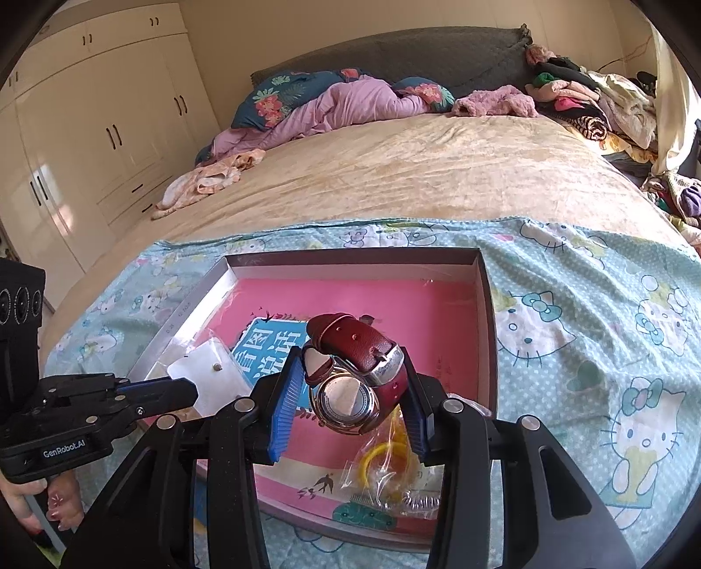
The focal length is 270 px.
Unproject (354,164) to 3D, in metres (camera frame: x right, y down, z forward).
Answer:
(0.016, -0.304, 0.614)

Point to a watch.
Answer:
(346, 401)

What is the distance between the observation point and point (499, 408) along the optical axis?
5.79 inches

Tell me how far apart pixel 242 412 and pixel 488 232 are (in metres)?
0.314

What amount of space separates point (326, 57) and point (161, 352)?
6.884ft

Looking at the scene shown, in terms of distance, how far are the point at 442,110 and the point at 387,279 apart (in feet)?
4.206

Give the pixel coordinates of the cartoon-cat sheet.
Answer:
(592, 333)

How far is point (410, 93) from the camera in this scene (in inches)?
42.09

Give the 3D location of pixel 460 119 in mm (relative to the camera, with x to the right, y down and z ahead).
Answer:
(464, -693, 881)

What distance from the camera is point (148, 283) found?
0.416 m

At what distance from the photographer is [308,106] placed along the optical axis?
3.753ft

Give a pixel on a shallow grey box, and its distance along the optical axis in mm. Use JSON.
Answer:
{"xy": [351, 256], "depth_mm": 267}

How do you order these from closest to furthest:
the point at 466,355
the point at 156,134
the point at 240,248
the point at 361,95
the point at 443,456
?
the point at 443,456 < the point at 466,355 < the point at 240,248 < the point at 361,95 < the point at 156,134

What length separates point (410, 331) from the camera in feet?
0.699

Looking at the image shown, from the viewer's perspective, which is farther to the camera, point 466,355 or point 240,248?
point 240,248

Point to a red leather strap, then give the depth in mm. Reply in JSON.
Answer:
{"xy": [351, 339], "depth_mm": 103}

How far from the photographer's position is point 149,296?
14.66 inches

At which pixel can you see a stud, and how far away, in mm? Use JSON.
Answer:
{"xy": [217, 367], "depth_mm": 144}

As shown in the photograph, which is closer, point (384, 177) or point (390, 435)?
point (390, 435)

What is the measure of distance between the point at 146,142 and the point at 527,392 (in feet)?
8.850

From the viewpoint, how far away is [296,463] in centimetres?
14.9

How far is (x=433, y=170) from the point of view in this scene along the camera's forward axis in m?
0.482
